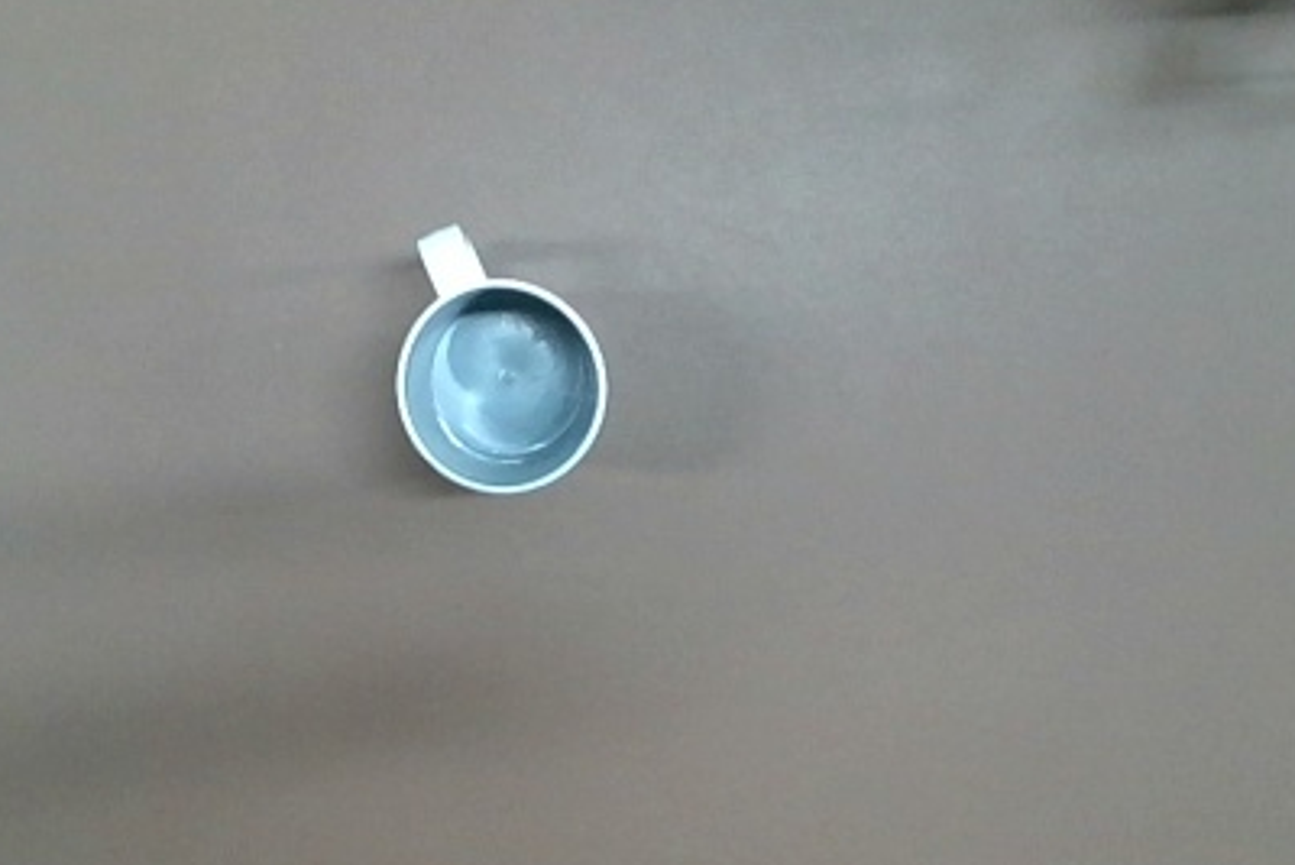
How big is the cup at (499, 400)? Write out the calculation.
Actual size ~ 8.9 cm
Endpoints: (485, 489), (518, 284)
Apparent size = sqrt((518 - 485)**2 + (489 - 284)**2) = 208 px
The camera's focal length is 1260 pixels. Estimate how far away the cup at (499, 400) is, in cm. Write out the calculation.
Depth = focal length * actual size / apparent size = 1260 * 8.9 / 208 = 53.9 cm
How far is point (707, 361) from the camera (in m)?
0.579
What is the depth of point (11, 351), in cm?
57.0
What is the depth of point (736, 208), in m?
0.567
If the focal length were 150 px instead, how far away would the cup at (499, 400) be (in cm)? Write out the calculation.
Depth = focal length * actual size / apparent size = 150 * 8.9 / 208 = 6.4 cm
